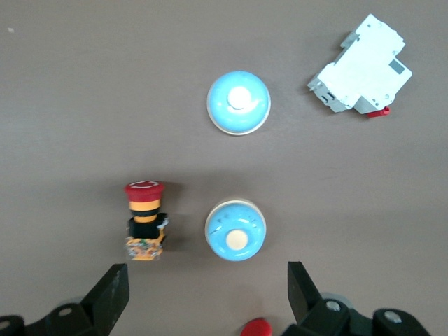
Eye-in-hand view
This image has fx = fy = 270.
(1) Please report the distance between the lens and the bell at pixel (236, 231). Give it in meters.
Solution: 0.260 m.
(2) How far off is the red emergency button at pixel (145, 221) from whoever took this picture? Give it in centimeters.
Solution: 27.3 cm.
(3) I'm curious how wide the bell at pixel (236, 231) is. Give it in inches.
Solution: 2.4 in.
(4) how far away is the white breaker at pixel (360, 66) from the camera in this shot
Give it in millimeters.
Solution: 245 mm.
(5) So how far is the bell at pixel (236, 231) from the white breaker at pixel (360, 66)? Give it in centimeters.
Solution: 19.1 cm.
